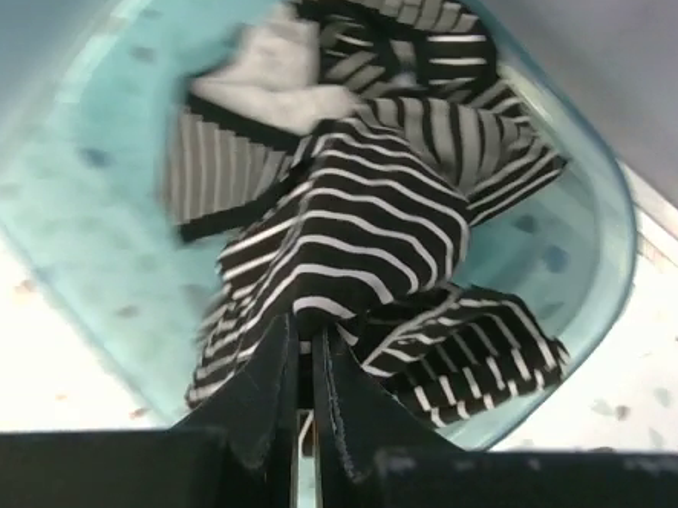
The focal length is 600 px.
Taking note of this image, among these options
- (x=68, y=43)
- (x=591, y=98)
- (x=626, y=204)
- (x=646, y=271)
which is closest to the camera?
(x=626, y=204)

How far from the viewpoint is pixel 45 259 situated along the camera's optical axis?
396 millimetres

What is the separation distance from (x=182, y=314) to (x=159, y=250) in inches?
1.73

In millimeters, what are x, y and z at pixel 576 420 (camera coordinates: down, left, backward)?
(96, -136, -350)

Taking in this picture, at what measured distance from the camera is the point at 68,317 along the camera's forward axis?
1.298 ft

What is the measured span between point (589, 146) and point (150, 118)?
256mm

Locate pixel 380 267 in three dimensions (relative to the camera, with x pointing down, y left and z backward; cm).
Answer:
(0.4, -1.1, -16.5)

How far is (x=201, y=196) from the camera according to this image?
332 millimetres

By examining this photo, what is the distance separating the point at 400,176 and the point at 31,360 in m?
0.328

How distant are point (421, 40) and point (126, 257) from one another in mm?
229

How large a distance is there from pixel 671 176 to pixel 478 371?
197 millimetres

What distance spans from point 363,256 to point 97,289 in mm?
282

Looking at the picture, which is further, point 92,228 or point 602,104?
point 92,228

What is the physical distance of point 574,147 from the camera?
0.270 metres

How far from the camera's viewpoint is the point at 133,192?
1.255 feet

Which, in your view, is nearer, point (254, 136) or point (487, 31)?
point (487, 31)

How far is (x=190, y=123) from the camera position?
1.095 ft

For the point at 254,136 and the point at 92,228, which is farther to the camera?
the point at 92,228

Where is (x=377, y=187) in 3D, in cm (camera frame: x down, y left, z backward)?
(-2.0, -1.1, -18.2)

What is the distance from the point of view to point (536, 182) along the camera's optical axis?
26.2 centimetres

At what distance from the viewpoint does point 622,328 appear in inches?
13.54

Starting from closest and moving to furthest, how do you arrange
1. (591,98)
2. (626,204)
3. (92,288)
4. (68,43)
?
1. (626,204)
2. (591,98)
3. (68,43)
4. (92,288)

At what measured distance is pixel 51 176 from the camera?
1.286ft
